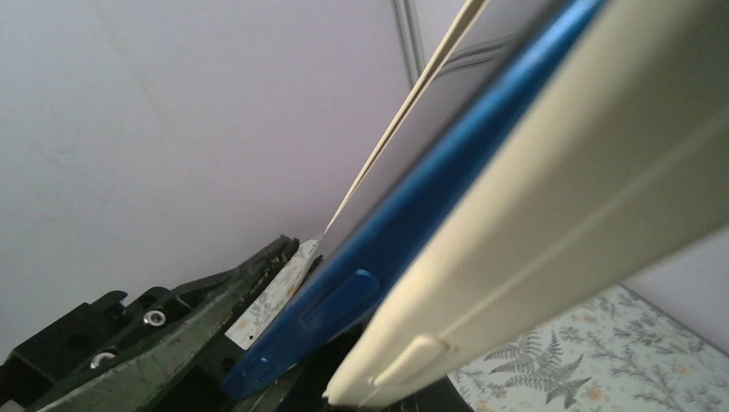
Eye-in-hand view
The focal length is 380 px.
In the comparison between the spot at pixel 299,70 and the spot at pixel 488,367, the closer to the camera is the spot at pixel 488,367.
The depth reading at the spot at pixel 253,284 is 94 millimeters.
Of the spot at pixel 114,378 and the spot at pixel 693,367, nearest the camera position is the spot at pixel 114,378.
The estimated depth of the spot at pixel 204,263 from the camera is 738 millimeters.
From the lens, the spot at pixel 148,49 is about 533 millimeters away.
